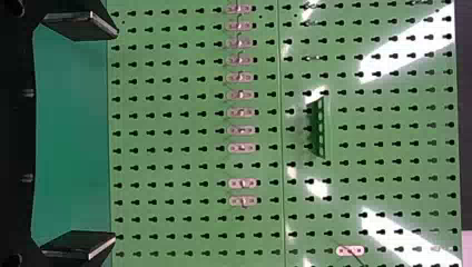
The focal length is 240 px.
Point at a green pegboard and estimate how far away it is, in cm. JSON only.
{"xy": [353, 165], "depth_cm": 67.8}
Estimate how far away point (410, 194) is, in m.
0.673
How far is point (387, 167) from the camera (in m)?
0.676
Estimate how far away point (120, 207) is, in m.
0.694
